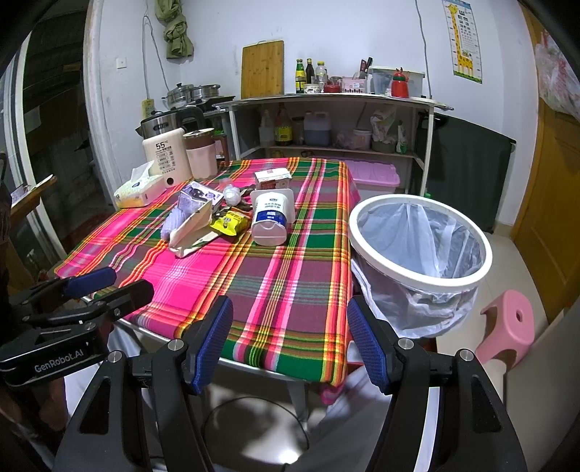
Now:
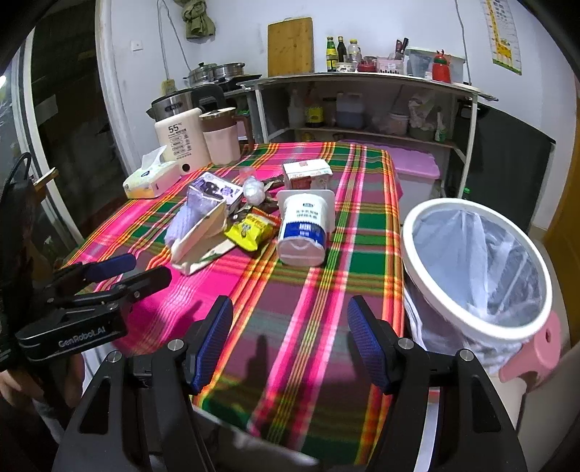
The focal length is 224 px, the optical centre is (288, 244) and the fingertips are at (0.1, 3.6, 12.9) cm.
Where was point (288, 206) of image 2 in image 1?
[259, 201]
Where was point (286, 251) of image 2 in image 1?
[258, 232]
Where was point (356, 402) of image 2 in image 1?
[317, 330]
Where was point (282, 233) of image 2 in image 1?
[254, 219]
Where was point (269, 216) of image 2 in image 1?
[244, 212]
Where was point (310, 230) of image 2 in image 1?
[275, 215]
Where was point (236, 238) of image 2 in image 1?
[219, 228]
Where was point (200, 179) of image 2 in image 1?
[188, 186]
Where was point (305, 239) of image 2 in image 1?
[271, 221]
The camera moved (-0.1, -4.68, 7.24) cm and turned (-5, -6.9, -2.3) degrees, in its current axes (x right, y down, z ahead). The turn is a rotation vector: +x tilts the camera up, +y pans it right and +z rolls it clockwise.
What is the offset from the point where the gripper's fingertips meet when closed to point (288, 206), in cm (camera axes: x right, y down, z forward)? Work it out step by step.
Match in image 1: (259, 201)
Lens distortion: small
Without the rotation = (259, 201) rotated by (5, 6.9, 2.3) degrees = (288, 180)
Disparity in y = 180 - 206 = -26 px
Pixels from centre = 180 - 244 = -64 px
Depth = (focal length * move down - pixels from centre * move ahead) / disparity = (224 * (-4.68) - (-64) * 7.24) / (-26) = (-1048.32 - (-463.36)) / (-26) = -584.96 / (-26) = 22.5 cm
Right of the camera = (x - centre x) * depth / focal length = (288 - 288) * 22.5 / 224 = 0.0 cm
Down from the camera = (y - centre y) * depth / focal length = (206 - 244) * 22.5 / 224 = -3.8 cm
Offset = (right, down, depth) - fingertips = (0.0, -3.8, 22.5) - (0.1, 3.6, 12.9) = (-0.1, -7.4, 9.6) cm
Between the fingers? no
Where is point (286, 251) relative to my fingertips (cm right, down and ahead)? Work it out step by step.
Match in image 1: (258, 232)
Lens distortion: small
Without the rotation = (258, 232) rotated by (5, 6.9, 2.3) degrees = (286, 212)
Disparity in y = 212 - 251 = -39 px
Pixels from centre = 212 - 244 = -32 px
Depth = (focal length * move down - pixels from centre * move ahead) / disparity = (224 * (-4.68) - (-32) * 7.24) / (-39) = (-1048.32 - (-231.68)) / (-39) = -816.64 / (-39) = 20.9 cm
Right of the camera = (x - centre x) * depth / focal length = (286 - 288) * 20.9 / 224 = -0.2 cm
Down from the camera = (y - centre y) * depth / focal length = (251 - 244) * 20.9 / 224 = 0.7 cm
Offset = (right, down, depth) - fingertips = (-0.2, 0.7, 20.9) - (0.1, 3.6, 12.9) = (-0.3, -2.9, 8.0) cm
Between the fingers? no
